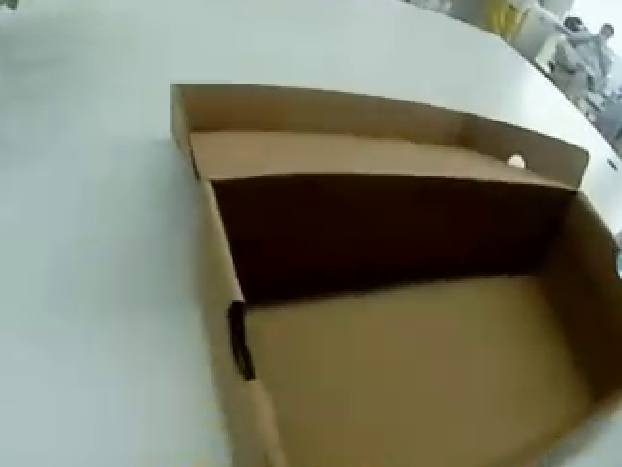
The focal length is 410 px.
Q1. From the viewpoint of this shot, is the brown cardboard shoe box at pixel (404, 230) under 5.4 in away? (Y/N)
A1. N.

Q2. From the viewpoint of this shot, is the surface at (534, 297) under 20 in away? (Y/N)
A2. Y.

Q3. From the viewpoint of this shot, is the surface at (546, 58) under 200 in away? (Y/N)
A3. Y.

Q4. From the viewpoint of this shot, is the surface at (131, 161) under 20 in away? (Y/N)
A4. Y.

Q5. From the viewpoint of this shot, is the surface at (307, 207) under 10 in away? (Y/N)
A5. Y.

